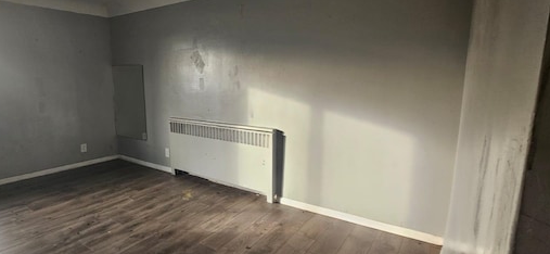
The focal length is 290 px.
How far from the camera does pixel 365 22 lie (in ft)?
7.83

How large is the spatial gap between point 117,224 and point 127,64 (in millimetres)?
2482

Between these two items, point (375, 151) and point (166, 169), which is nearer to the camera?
point (375, 151)

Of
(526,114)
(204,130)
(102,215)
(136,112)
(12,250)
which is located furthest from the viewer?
(136,112)

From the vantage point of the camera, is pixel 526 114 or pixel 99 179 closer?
pixel 526 114

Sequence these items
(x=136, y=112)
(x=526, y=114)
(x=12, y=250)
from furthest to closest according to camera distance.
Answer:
(x=136, y=112) > (x=12, y=250) > (x=526, y=114)

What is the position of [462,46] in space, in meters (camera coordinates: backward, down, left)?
(-2.10, -0.56, -1.29)

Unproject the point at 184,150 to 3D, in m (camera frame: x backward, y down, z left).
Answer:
(-3.55, 0.30, 1.15)

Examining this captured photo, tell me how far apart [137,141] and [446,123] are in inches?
153

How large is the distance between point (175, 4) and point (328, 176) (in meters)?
2.68

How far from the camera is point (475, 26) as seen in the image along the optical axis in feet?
5.37

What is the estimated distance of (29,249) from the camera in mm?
2051

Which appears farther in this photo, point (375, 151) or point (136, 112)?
point (136, 112)

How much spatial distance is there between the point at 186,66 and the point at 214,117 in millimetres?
754

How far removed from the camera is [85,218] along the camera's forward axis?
8.34ft

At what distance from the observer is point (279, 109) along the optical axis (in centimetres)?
290

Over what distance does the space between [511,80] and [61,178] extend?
175 inches

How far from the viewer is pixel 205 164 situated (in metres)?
3.41

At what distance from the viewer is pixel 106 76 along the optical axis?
4167mm

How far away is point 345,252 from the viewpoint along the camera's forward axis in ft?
7.34

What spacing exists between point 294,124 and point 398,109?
928 mm

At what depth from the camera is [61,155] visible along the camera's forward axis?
3772mm

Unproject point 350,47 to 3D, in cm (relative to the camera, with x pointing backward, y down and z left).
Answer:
(-247, -67, -63)
